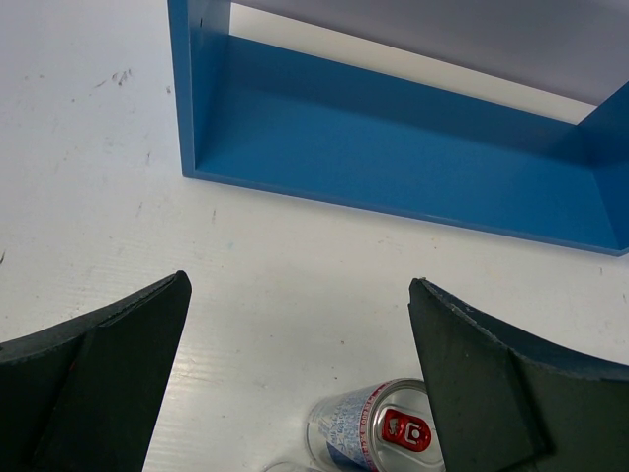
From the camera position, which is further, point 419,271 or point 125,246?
point 419,271

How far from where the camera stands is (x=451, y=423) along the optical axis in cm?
10.4

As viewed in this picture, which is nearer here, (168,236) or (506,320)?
(168,236)

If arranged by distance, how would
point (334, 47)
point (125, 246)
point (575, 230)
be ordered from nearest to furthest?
point (125, 246), point (575, 230), point (334, 47)

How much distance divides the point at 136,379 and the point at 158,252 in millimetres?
236

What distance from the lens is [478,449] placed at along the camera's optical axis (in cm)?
8.7

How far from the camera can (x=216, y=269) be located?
0.33 meters

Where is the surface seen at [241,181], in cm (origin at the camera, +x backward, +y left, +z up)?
(-37.0, 6.9, 5.2)

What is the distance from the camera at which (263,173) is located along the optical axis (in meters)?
0.38

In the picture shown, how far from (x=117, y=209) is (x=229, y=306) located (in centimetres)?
13.1

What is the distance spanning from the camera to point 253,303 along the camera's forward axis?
328 millimetres

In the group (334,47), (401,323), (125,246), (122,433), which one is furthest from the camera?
(334,47)

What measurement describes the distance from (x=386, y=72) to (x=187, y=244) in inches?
13.30

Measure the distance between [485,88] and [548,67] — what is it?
0.10 metres

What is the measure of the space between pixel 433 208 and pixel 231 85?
9.96 inches

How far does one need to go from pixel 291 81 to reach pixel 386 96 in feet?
0.39

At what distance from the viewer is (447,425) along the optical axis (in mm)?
107

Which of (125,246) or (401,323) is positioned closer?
(125,246)

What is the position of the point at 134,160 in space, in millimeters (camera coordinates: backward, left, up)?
(-359, 168, 70)

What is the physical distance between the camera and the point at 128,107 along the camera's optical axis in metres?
0.38

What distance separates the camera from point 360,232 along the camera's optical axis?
386mm

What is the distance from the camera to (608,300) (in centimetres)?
42.7

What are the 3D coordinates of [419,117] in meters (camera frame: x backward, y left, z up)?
(-0.469, -0.128, 0.144)
